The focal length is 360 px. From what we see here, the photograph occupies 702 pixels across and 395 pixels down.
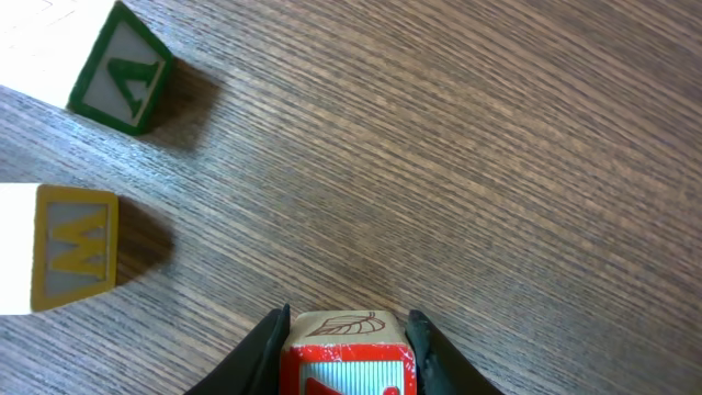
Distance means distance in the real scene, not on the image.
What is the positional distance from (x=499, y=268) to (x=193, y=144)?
103mm

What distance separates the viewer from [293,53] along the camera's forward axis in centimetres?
11.4

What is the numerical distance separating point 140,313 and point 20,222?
0.04m

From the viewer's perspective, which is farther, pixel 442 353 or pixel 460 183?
pixel 460 183

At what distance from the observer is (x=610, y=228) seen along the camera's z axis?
111mm

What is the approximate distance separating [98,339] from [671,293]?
177mm

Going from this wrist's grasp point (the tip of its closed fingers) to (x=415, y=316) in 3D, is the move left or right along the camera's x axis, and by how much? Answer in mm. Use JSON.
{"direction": "right", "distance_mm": 17}

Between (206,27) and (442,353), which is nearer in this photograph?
(442,353)

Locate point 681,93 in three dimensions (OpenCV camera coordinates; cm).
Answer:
(10.9, -3.4, 11.5)

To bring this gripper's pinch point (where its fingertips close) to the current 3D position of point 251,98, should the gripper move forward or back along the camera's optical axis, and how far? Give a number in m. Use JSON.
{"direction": "forward", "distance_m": 0.018}

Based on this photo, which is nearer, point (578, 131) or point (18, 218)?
point (18, 218)

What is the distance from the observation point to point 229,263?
0.356 feet

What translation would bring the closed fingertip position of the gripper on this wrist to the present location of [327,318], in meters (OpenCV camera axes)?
(-0.005, -0.001, 0.004)

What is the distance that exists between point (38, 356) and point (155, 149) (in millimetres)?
71

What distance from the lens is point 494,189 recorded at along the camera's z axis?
11.2 centimetres

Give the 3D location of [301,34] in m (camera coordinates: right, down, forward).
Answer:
(-0.015, -0.053, 0.115)

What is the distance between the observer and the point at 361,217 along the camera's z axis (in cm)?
11.0

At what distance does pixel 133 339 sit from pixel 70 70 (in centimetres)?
7.7

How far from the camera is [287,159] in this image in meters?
0.11

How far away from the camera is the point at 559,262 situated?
0.11 metres

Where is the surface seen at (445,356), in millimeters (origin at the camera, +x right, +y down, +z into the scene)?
(19, 30, 67)

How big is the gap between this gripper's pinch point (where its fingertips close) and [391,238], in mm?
30

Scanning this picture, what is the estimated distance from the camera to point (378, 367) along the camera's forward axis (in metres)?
0.08

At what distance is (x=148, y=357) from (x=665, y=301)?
0.16m

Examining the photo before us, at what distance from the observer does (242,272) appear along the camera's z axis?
108mm
